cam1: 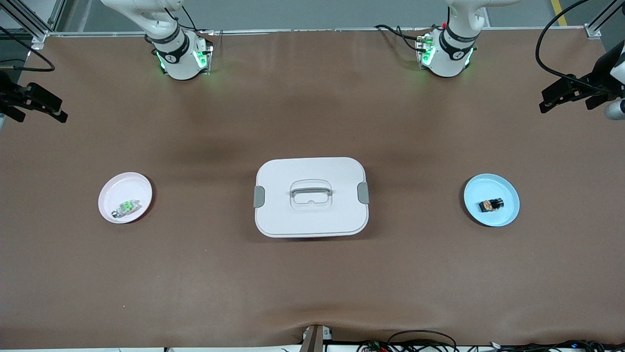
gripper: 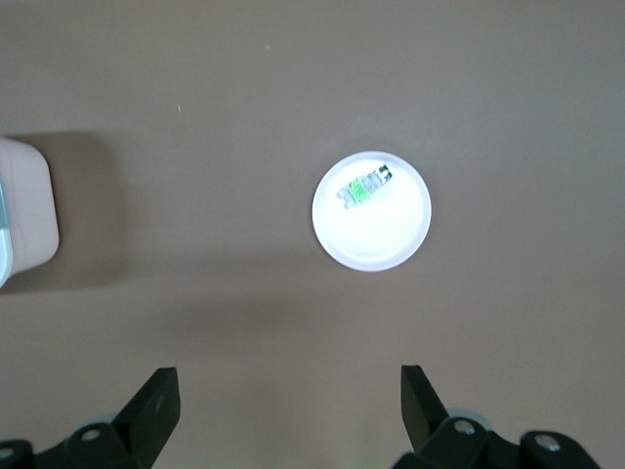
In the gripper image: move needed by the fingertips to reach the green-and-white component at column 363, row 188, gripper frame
8.8 cm to the right / 8.4 cm up / 41.8 cm forward

